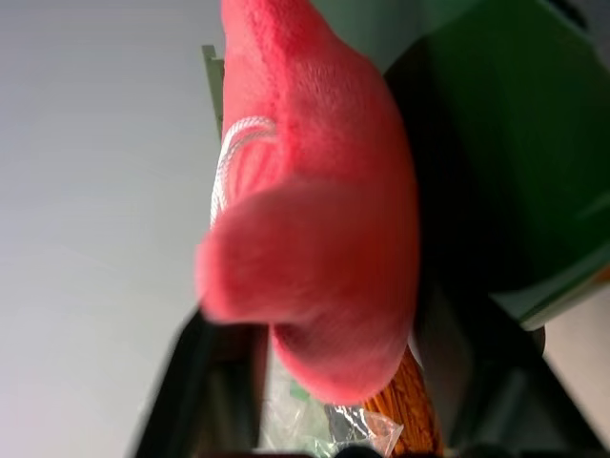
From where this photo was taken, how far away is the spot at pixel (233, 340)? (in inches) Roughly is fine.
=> 3 inches
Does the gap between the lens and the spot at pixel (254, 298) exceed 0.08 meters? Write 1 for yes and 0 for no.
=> 0
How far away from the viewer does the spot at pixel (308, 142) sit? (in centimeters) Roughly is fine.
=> 7 centimeters
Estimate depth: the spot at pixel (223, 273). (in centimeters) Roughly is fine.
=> 6 centimeters
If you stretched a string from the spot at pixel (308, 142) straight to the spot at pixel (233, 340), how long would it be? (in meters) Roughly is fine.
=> 0.04 meters
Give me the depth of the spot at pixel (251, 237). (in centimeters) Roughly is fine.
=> 6 centimeters
